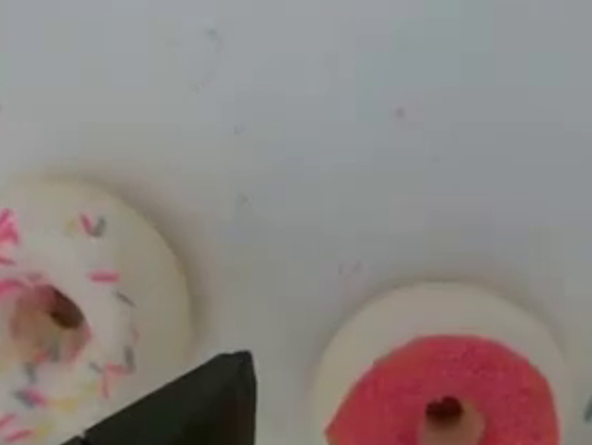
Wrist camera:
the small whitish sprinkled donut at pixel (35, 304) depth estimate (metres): 0.136
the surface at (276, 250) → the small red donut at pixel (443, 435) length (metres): 0.048
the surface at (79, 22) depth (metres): 0.140
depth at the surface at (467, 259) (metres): 0.136
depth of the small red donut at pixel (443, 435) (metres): 0.122
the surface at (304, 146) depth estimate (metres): 0.138
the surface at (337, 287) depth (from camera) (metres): 0.141
